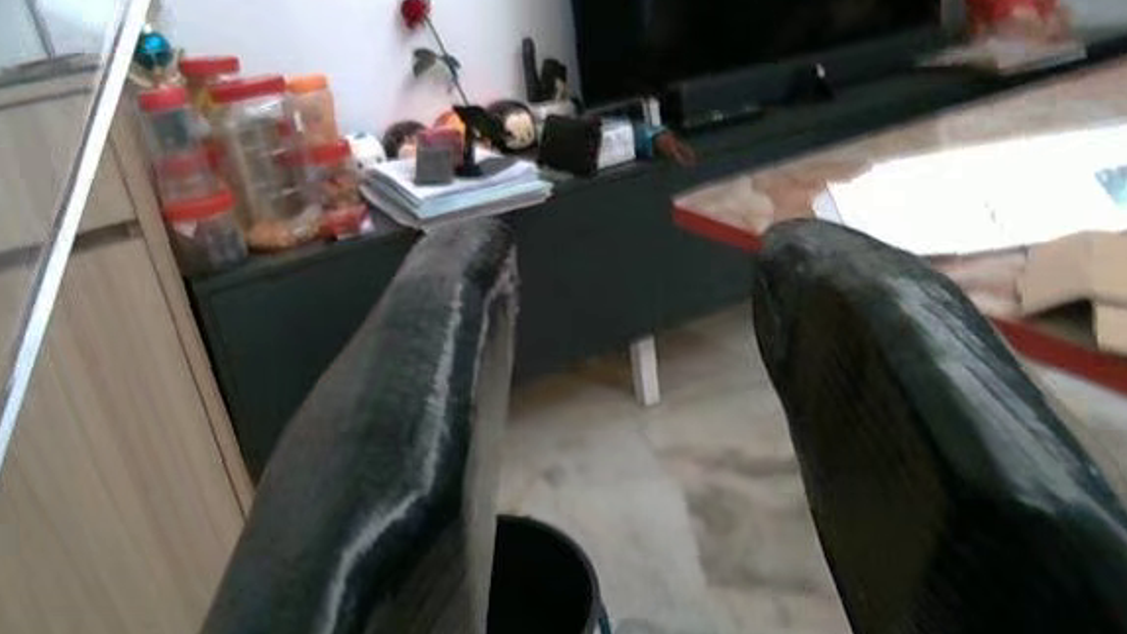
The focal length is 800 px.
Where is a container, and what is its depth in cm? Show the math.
Location: (205, 232)
Endpoints: (196, 198), (217, 270)
Size in pixels = √((217 - 196)² + (270 - 198)²) = 75 px
Physical size ≈ 10.4 cm
Depth = focal length · physical size / size in pixels = 800 · 10.4 / 75 = 110.9 cm
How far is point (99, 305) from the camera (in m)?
0.906
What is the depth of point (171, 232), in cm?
110.2
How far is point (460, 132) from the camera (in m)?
1.260
